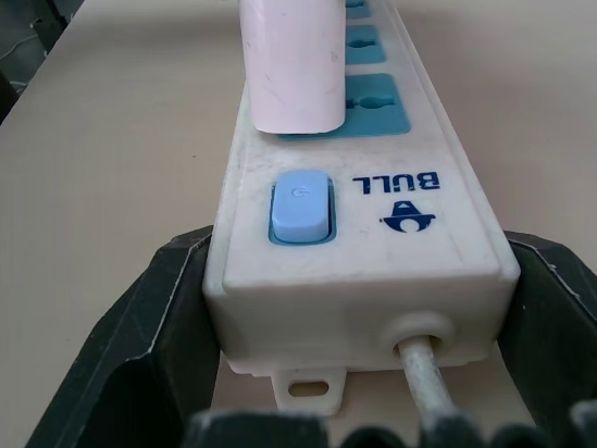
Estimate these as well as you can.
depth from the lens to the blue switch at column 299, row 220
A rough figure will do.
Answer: 8 centimeters
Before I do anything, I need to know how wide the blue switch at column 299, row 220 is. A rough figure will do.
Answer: 1 centimeter
